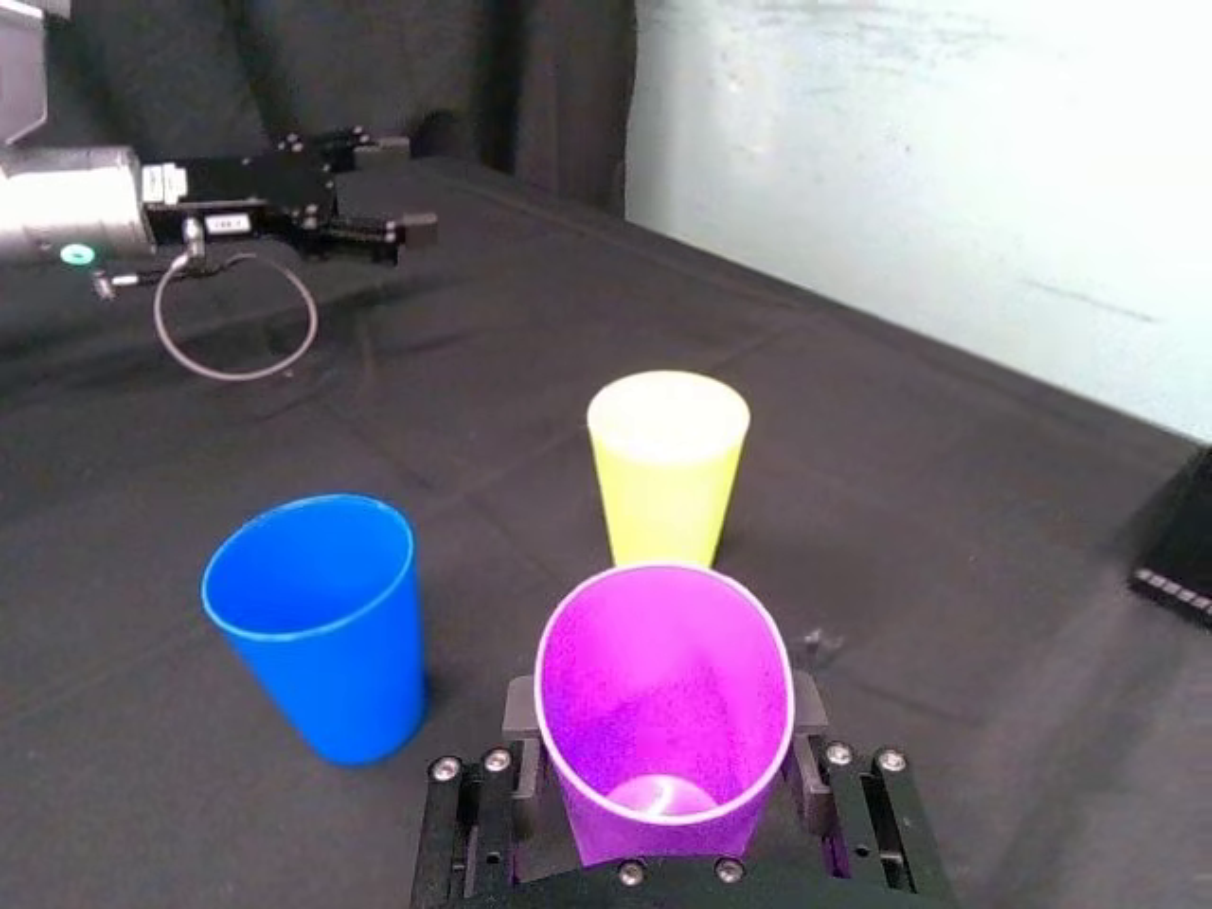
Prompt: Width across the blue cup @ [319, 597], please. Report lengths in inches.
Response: 2.2 inches wide.

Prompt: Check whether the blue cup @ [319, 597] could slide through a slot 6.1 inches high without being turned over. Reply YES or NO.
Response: YES

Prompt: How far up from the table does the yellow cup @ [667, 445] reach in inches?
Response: It stands 3.3 inches high.

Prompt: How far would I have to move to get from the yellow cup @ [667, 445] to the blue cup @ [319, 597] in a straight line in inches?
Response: The distance is about 5.6 inches.

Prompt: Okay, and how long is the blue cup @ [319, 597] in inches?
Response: About 3.6 inches, I think.

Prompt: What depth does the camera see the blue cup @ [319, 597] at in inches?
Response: Close to 10.8 inches.

